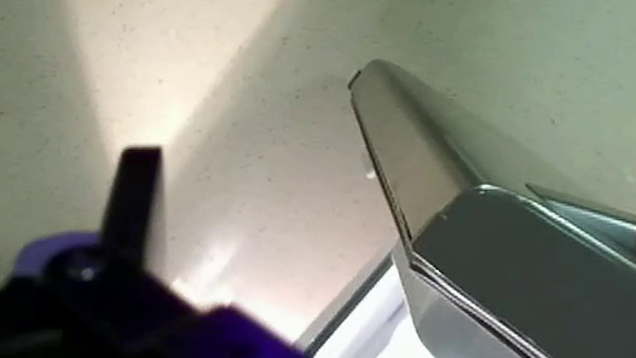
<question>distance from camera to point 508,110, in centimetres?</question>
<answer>~118.0 cm.</answer>
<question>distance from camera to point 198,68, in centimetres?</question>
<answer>~115.1 cm.</answer>
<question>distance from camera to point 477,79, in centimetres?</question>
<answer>~116.7 cm.</answer>
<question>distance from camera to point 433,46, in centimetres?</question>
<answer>~115.4 cm.</answer>
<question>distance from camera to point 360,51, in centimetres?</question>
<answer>~115.1 cm.</answer>
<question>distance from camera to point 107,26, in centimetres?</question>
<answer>~113.3 cm.</answer>
